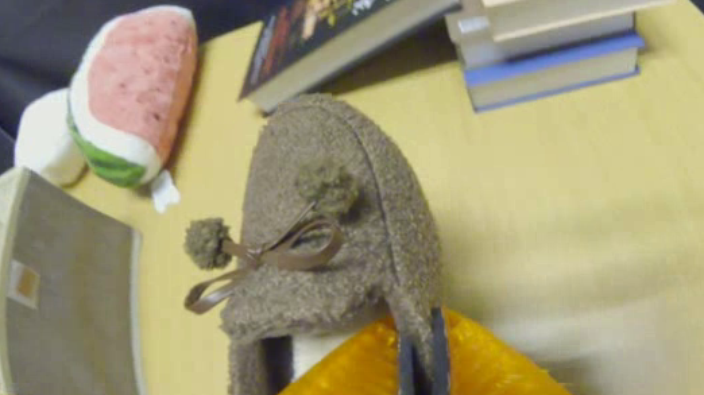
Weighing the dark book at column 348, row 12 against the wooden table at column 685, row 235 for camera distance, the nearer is the wooden table.
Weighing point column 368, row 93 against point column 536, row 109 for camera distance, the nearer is point column 536, row 109.
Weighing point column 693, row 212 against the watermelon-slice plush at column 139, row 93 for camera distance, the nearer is point column 693, row 212.
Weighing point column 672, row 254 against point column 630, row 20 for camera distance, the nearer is point column 672, row 254.
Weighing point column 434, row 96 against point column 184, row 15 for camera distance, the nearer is point column 434, row 96.
